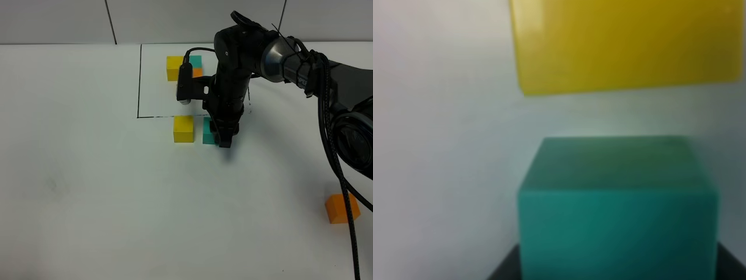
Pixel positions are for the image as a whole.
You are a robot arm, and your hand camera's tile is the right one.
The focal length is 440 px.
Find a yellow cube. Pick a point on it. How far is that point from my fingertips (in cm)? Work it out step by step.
Where the fingertips would meet: at (609, 266), depth: about 12.0 cm
Yellow cube: at (627, 33), depth: about 11.2 cm
Forward = object depth - fingertip depth = 11.2 - 12.0 = -0.8 cm
Right of the fingertips: about 0.4 cm
Down from the fingertips: about -6.1 cm
Straight-line distance = sqrt(forward^2 + right^2 + down^2) = sqrt((-0.8)^2 + 0.4^2 + (-6.1)^2) = 6.2 cm
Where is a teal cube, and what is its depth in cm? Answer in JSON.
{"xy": [616, 224], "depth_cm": 9.6}
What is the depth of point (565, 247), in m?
0.10
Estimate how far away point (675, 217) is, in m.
0.10
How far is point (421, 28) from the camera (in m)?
0.12
